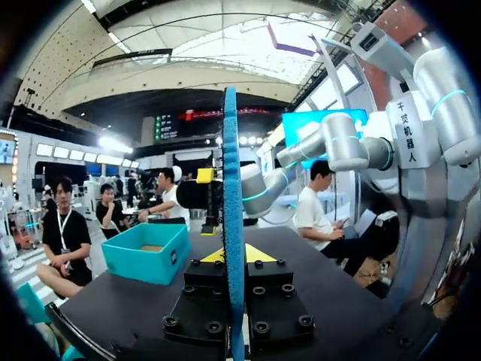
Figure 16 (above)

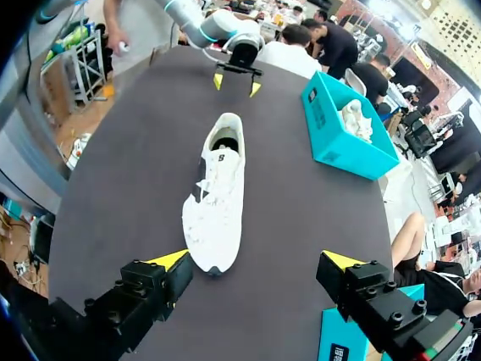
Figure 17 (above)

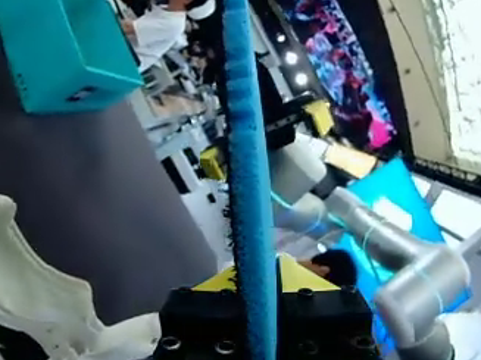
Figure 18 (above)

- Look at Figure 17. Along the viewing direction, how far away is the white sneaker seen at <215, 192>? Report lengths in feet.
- approx. 1.0 feet
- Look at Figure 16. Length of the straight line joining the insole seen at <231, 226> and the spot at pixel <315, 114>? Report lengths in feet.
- approx. 6.1 feet
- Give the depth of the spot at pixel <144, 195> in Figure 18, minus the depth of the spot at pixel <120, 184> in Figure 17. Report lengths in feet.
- 1.6 feet
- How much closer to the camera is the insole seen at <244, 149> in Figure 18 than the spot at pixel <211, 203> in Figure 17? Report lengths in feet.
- 0.7 feet
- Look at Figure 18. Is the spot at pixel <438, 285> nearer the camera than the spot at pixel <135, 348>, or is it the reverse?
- the spot at pixel <135, 348>
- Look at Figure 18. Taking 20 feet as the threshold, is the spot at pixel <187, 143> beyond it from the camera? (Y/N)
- N
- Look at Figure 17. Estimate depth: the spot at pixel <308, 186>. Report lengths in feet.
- approx. 1.4 feet
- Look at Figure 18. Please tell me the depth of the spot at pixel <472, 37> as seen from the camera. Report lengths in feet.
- approx. 12.5 feet
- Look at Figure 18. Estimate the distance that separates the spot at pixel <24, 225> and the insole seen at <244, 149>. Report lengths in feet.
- approx. 1.3 feet
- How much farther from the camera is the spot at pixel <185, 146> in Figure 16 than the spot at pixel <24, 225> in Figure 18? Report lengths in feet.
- 18.5 feet
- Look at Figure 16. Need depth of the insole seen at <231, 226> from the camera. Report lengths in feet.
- approx. 0.2 feet
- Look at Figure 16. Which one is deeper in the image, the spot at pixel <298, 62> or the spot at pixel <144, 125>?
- the spot at pixel <144, 125>
